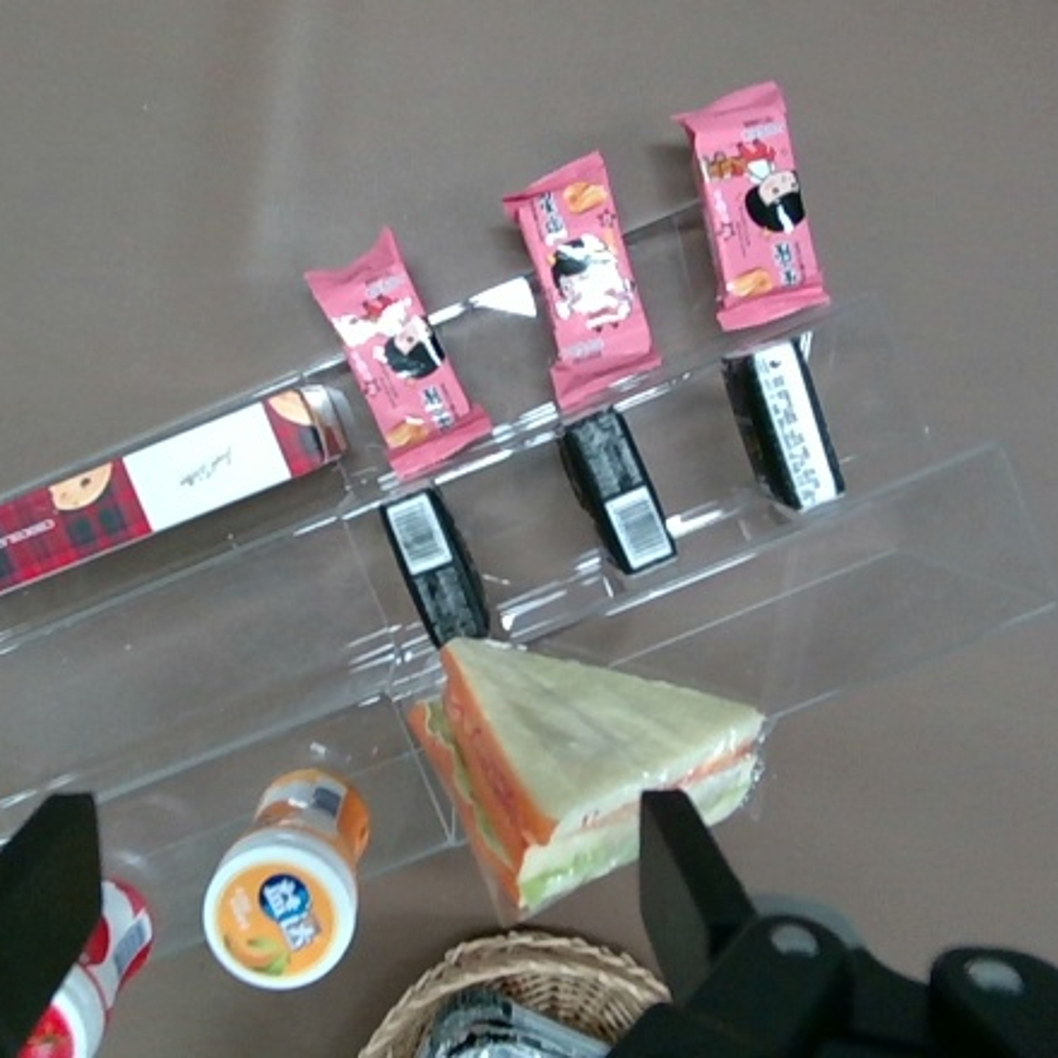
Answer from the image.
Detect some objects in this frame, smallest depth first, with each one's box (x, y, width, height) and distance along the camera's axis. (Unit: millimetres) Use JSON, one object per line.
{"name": "wrapped sandwich", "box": [409, 637, 356, 282], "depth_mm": 324}
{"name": "black wrapped snack", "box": [724, 339, 120, 171], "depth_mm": 406}
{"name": "black wrapped snack", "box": [560, 409, 116, 166], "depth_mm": 411}
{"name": "black wrapped snack", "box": [380, 488, 111, 159], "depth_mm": 419}
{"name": "pink snack packet", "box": [673, 82, 157, 247], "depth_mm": 481}
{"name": "pink snack packet", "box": [503, 151, 158, 263], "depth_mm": 483}
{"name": "pink snack packet", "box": [305, 228, 188, 251], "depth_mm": 490}
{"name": "wicker basket", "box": [361, 931, 307, 127], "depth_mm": 530}

